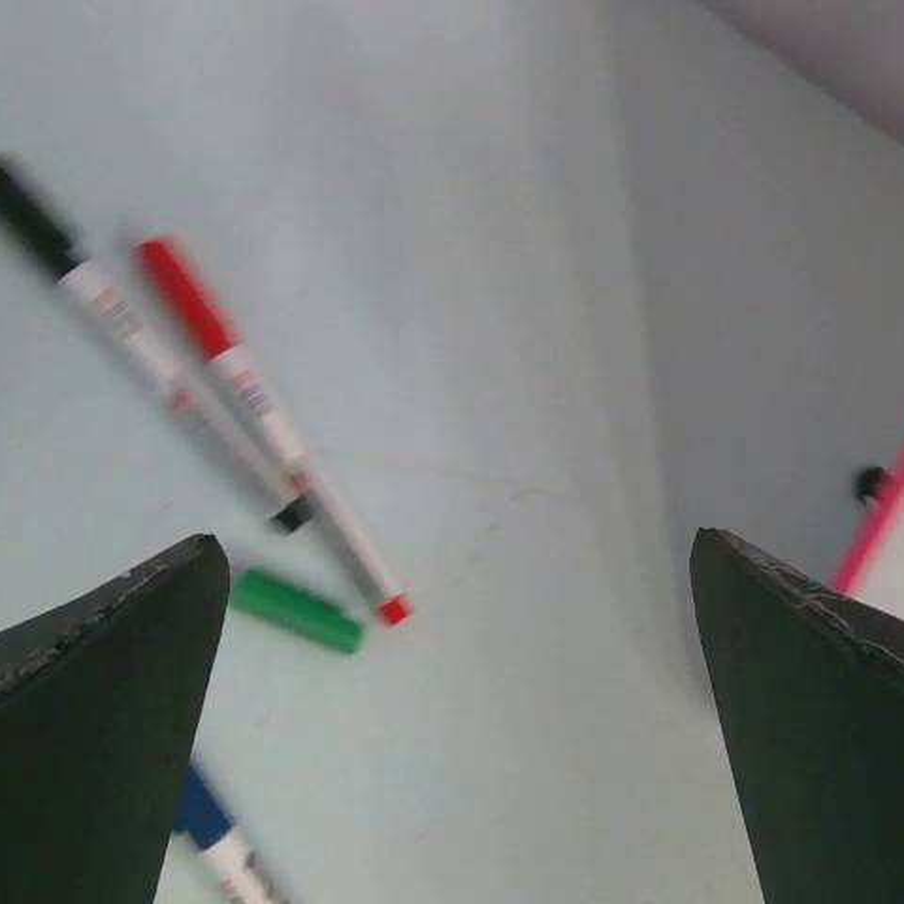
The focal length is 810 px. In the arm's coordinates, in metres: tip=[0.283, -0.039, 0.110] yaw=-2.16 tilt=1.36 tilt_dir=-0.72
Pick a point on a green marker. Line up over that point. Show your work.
Green marker: at (268, 597)
Where the gripper would land: (271, 662)
Error right in the picture ≈ -0.005 m
Error up in the picture ≈ 0.016 m
Picture right, in the arm's axes = (cos(yaw), sin(yaw)) = (cos(-2.16), sin(-2.16)) = (-0.556, -0.831)
Picture up, in the arm's axes = (-sin(yaw), cos(yaw)) = (0.831, -0.556)
Move = error right × picture right + error up × picture up = -0.005 × (-0.556, -0.831) + 0.016 × (0.831, -0.556) = (0.016, -0.005) m
New position = tip + move = (0.283, -0.039) + (0.016, -0.005) = (0.299, -0.044) m
Distance to move = √(0.016² + (-0.005)²) = 0.017 m
Lined up to begin with (within 0.02 m)? 0.017 < 0.02, so yes
